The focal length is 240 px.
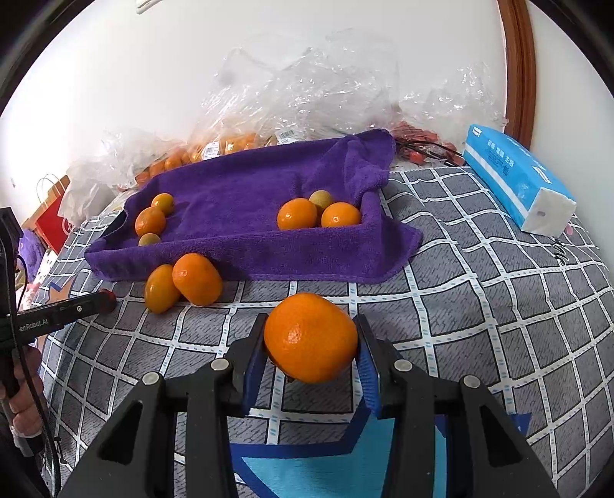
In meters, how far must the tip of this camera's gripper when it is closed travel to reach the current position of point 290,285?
0.048

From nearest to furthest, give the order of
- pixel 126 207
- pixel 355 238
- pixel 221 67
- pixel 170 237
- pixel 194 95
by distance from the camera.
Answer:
1. pixel 355 238
2. pixel 170 237
3. pixel 126 207
4. pixel 221 67
5. pixel 194 95

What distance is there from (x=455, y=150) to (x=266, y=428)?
1.380ft

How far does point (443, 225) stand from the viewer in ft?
0.619

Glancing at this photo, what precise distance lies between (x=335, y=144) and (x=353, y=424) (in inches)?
11.73

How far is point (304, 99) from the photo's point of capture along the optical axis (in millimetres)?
304

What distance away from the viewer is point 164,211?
0.856ft

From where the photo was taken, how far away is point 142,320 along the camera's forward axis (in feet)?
0.522

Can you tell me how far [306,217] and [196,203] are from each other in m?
0.184

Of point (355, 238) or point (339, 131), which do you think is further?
point (339, 131)

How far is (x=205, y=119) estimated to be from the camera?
1.234 ft

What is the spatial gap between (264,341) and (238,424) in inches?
2.16

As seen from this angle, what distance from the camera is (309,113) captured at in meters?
0.309

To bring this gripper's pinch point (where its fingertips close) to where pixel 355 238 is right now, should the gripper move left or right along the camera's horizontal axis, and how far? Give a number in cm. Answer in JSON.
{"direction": "right", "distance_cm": 2.7}

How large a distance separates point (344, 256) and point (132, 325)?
0.186 metres

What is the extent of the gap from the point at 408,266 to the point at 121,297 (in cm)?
26.9

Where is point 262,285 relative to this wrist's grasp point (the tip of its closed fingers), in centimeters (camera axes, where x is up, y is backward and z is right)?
(1.8, -4.6, -3.8)

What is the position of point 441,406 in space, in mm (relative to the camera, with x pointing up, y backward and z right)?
(-49, -60, 44)

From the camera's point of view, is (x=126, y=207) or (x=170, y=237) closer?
(x=170, y=237)

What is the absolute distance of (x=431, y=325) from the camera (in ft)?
0.414

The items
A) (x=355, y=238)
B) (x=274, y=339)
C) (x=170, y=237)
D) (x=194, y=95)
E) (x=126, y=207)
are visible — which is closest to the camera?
(x=274, y=339)

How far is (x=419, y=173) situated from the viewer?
25.7 cm

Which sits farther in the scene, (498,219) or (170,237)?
(170,237)

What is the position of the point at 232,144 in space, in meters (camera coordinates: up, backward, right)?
(0.210, -0.369, -0.141)

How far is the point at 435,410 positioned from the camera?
0.200 ft

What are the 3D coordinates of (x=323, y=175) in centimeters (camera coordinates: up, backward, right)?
(10.1, -26.4, 1.4)

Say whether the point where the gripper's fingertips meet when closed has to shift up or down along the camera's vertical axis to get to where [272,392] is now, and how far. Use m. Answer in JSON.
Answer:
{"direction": "down", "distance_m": 0.035}
